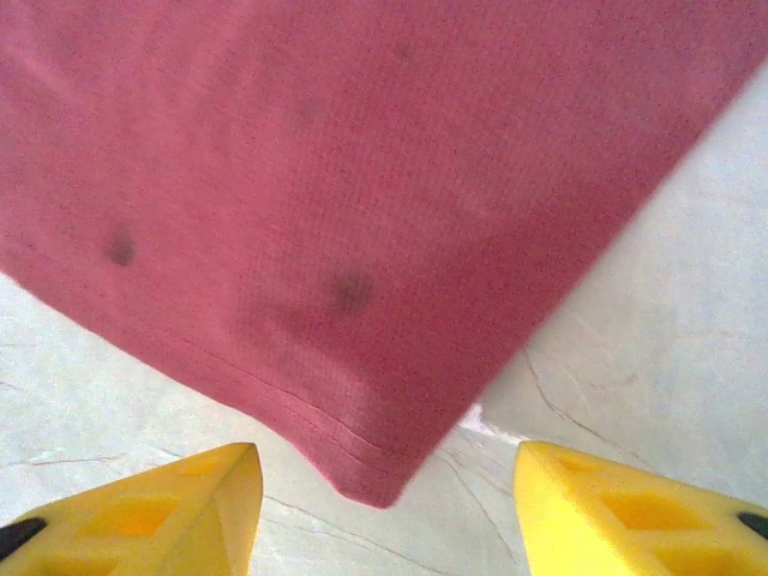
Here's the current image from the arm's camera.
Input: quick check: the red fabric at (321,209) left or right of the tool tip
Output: left
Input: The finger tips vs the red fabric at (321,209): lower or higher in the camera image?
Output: lower
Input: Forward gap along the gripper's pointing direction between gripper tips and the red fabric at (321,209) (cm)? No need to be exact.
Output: 5
